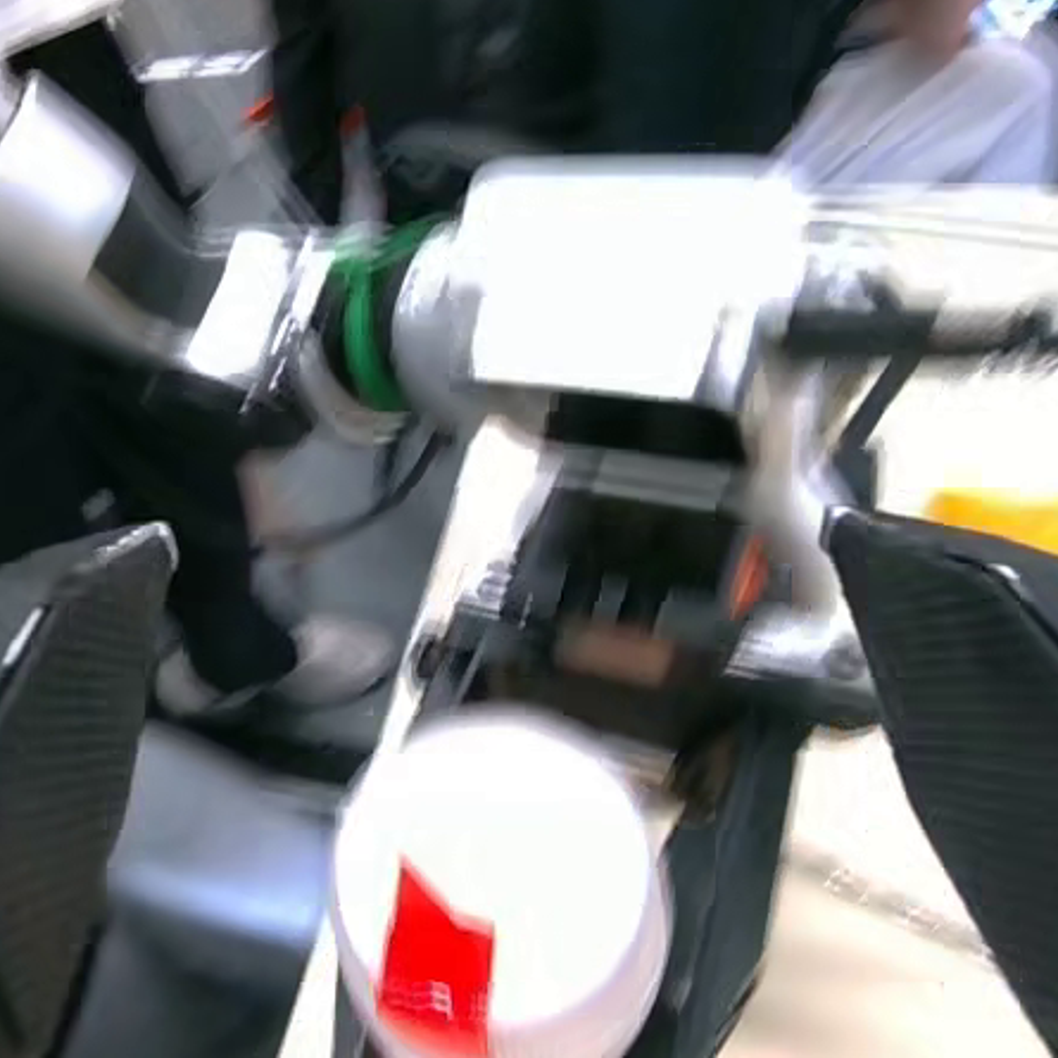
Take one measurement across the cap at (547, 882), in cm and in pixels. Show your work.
Actual span ~ 3.9 cm
Opposite edges: (334, 882), (666, 882)
Span in the image = 666 - 334 = 332 px
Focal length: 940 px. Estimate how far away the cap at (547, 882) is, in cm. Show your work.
Depth = focal length * actual span / span in the image = 940 * 3.9 / 332 = 11.0 cm
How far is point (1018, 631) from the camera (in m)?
0.071
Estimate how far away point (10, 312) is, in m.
0.300
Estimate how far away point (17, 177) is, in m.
0.270
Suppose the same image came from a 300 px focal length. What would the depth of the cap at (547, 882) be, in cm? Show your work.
Depth = focal length * actual span / span in the image = 300 * 3.9 / 332 = 3.5 cm
